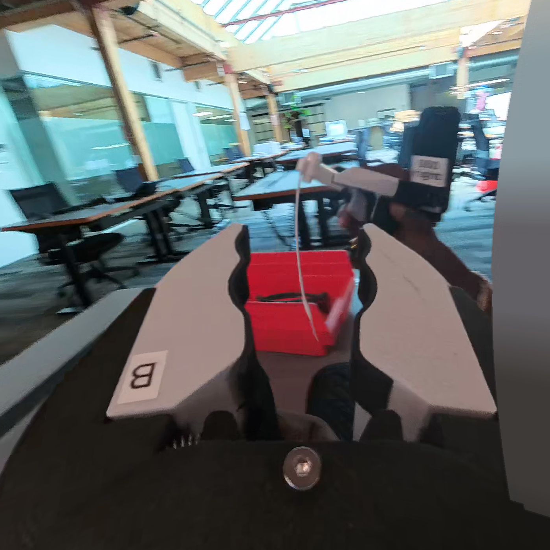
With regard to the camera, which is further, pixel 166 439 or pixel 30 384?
pixel 30 384

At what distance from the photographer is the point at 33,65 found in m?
4.59

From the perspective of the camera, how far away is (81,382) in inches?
2.87

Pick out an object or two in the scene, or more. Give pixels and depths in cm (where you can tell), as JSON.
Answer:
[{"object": "black tie", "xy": [283, 297]}, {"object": "red bin", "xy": [275, 326], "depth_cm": 50.2}, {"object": "white cable tie", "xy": [297, 240]}, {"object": "grey table", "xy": [30, 363], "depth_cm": 67.8}]

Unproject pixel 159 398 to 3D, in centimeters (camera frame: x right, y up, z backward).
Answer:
(-2.2, -2.4, -6.8)

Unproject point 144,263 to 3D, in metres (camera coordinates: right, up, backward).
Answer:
(-1.398, 0.156, -3.665)

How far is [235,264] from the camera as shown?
10.3 centimetres

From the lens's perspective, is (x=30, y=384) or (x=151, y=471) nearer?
(x=151, y=471)

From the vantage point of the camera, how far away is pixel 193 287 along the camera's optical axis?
95mm

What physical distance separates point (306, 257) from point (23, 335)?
2.71 metres

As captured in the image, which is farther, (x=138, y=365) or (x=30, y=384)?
(x=30, y=384)

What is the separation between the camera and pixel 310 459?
53 millimetres

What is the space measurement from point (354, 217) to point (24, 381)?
64.7 cm

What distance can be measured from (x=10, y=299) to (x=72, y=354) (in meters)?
3.44

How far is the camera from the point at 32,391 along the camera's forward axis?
584mm

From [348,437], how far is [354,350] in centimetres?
31.4

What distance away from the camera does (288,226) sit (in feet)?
13.05

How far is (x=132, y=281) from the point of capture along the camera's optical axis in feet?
10.49
